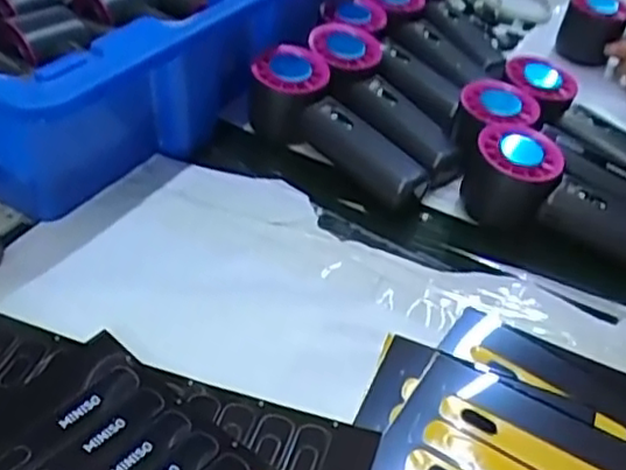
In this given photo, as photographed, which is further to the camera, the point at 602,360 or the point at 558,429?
the point at 602,360

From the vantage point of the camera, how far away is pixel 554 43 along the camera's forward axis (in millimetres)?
692

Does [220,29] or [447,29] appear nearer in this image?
[220,29]

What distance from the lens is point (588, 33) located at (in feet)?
2.246

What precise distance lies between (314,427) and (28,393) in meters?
0.142

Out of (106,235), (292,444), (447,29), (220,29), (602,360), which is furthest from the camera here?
(447,29)

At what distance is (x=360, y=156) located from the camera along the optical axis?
0.501 meters

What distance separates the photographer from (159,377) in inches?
14.22

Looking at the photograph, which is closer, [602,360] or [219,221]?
[602,360]

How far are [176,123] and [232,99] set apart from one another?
2.02 inches

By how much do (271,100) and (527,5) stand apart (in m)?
0.404

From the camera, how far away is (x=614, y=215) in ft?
1.538

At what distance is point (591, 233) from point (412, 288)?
0.130 metres

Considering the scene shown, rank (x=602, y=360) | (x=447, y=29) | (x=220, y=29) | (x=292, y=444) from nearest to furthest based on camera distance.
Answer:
(x=292, y=444) → (x=602, y=360) → (x=220, y=29) → (x=447, y=29)

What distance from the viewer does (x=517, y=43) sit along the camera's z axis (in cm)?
73.2

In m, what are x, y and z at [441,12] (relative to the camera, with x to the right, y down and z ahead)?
(0.118, -0.204, 0.657)

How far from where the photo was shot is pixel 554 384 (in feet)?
1.296

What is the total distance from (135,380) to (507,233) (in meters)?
0.252

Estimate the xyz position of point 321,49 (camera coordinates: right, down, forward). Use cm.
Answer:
(0.6, -13.9, 54.0)

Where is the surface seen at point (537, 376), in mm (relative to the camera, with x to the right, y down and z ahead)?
(125, 79, 399)

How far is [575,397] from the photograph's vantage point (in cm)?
38.7

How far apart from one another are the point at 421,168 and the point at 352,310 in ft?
0.381

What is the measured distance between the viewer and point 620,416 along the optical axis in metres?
0.381
